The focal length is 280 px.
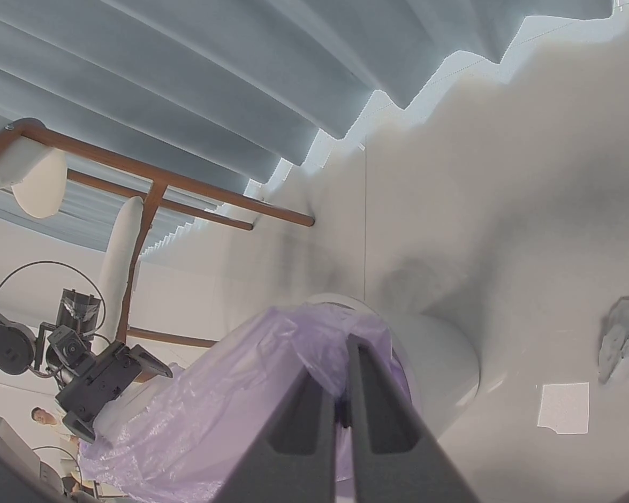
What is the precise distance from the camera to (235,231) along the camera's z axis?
43.10 inches

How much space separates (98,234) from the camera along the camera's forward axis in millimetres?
2047

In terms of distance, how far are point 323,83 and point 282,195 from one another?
413 millimetres

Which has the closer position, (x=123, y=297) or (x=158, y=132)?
(x=123, y=297)

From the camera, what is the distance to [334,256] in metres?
0.658

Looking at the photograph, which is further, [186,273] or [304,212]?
[186,273]

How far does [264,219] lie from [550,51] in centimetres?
91.2

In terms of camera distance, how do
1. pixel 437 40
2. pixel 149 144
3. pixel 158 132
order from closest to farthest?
pixel 437 40 → pixel 158 132 → pixel 149 144

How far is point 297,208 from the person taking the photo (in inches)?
32.05

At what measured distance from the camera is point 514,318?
34.1 centimetres

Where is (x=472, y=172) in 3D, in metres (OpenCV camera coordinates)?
(0.278, -0.134, 0.424)

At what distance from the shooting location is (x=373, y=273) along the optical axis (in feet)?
1.844

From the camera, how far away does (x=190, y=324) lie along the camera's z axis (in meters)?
1.281

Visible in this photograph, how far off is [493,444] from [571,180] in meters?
0.409

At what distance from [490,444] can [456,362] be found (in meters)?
0.172

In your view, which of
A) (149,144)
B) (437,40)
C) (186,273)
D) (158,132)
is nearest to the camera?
(437,40)

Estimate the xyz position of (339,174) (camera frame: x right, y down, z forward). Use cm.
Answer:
(6.3, -20.1, 70.3)

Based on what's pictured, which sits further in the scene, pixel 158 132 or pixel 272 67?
pixel 158 132

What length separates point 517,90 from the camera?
1.194 feet

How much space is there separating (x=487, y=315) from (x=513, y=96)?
392mm

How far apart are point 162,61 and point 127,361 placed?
571 mm

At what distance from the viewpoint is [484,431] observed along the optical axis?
13.30 inches

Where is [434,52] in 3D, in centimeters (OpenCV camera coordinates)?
(24.5, -40.8, 44.5)
